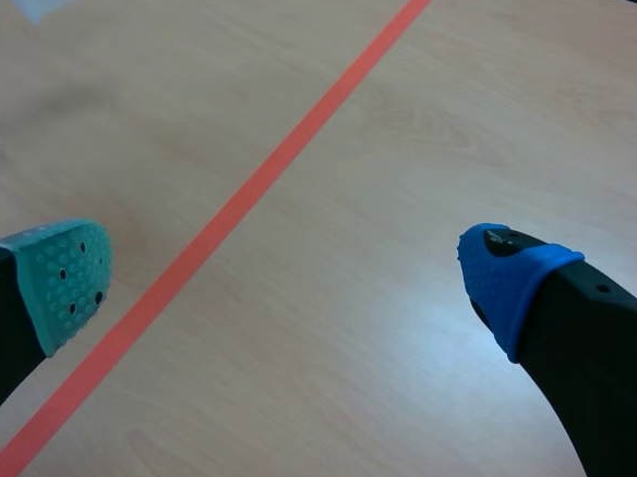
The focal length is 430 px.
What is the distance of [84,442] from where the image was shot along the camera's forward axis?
0.273 meters

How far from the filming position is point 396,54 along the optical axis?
42.9cm

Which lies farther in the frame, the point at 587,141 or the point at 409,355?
the point at 587,141

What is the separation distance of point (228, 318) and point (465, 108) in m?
0.284

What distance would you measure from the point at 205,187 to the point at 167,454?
20.0cm

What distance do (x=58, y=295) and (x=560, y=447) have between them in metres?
0.293

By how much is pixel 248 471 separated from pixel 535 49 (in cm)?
46.1

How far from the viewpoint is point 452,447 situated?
0.266m

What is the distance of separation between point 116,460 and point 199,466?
53 millimetres

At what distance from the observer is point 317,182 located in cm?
35.9

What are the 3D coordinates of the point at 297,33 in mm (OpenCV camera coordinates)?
(-23, -219, 447)

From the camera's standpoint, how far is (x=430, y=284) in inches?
12.42

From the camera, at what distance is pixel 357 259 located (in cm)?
32.7

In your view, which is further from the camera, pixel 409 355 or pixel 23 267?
pixel 409 355

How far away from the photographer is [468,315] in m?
0.304

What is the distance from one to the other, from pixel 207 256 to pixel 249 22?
11.02 inches

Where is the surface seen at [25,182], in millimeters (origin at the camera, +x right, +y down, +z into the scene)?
(-253, -49, 368)

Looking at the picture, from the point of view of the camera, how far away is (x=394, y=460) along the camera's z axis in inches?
10.38

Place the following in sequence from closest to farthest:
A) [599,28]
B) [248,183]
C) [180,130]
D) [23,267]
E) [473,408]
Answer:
[23,267] → [473,408] → [248,183] → [180,130] → [599,28]

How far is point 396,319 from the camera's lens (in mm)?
304

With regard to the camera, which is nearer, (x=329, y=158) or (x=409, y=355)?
(x=409, y=355)

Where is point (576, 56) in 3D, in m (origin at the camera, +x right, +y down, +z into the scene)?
(0.264, -0.187, 0.422)

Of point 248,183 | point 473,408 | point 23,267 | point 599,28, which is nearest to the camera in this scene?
point 23,267
